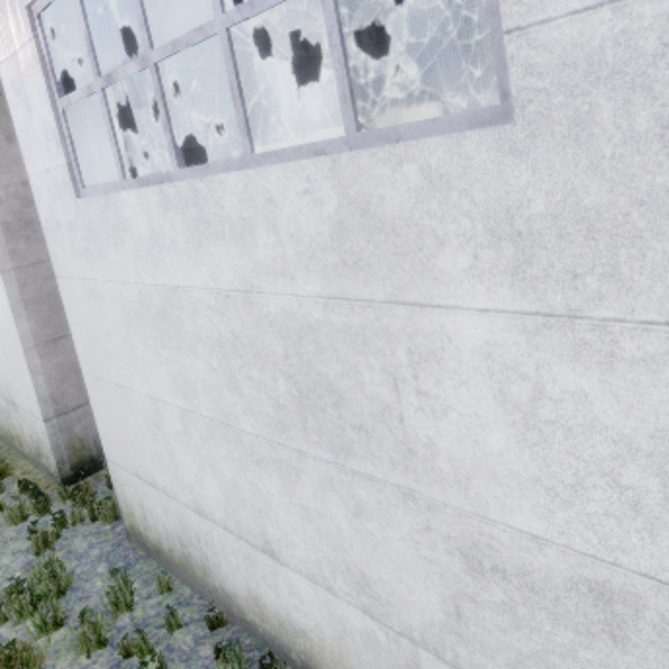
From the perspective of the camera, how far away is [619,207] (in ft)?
8.71

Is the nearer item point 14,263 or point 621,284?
point 621,284

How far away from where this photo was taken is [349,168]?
373 cm

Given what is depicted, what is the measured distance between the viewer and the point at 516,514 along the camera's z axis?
374 centimetres

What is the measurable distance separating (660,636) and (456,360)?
1.67 m

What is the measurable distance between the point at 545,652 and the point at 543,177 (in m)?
2.84

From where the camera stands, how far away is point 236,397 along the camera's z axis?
18.7ft

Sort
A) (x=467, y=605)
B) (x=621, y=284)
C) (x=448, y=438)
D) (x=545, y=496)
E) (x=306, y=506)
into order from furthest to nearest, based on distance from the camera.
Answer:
(x=306, y=506) → (x=467, y=605) → (x=448, y=438) → (x=545, y=496) → (x=621, y=284)

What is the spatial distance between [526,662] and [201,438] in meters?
3.63

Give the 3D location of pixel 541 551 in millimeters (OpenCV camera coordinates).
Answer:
(1171, 1195, 3696)

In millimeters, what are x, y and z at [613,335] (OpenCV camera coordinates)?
(1290, -13, 2898)

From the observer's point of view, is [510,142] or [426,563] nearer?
[510,142]

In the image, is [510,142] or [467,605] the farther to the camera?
[467,605]

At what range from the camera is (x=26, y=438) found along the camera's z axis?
12260 mm

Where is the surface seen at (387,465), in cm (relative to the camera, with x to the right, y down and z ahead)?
(37, 87, 445)

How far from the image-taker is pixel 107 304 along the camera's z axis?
23.7ft

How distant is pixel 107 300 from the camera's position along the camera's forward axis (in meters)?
7.18

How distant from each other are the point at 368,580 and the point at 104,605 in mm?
4160

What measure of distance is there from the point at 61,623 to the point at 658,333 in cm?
770

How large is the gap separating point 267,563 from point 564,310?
437cm

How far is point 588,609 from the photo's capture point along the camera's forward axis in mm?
3601

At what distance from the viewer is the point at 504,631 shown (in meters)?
4.16

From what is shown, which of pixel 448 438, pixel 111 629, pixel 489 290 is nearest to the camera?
pixel 489 290
